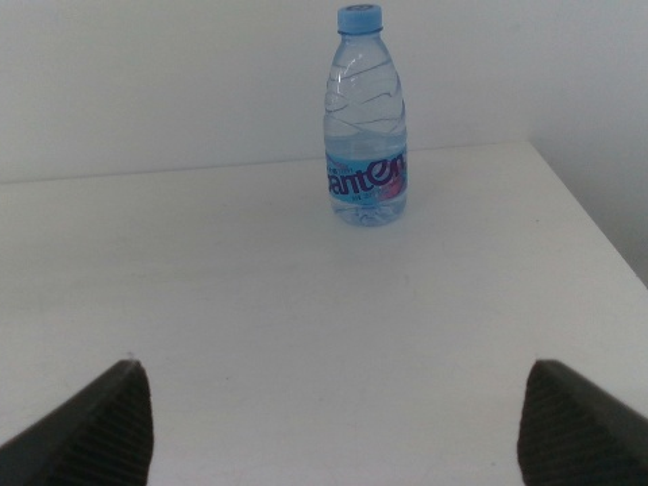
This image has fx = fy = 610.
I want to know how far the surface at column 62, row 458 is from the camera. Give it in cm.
approx. 8.1 cm
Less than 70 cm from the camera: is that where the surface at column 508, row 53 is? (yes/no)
yes
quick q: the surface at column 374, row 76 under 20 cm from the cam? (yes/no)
no
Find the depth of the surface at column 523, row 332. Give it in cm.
approx. 37.6 cm
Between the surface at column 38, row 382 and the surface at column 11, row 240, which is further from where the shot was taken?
the surface at column 11, row 240
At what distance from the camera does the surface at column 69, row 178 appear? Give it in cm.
approx. 63.5 cm
